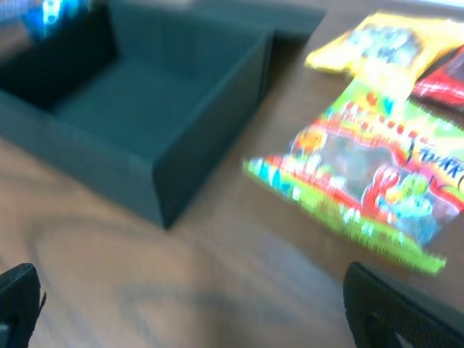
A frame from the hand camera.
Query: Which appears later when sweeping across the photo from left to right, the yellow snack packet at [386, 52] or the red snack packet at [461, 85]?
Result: The red snack packet
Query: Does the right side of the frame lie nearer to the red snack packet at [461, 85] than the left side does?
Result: Yes
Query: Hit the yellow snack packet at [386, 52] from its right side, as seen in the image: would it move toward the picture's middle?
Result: Yes
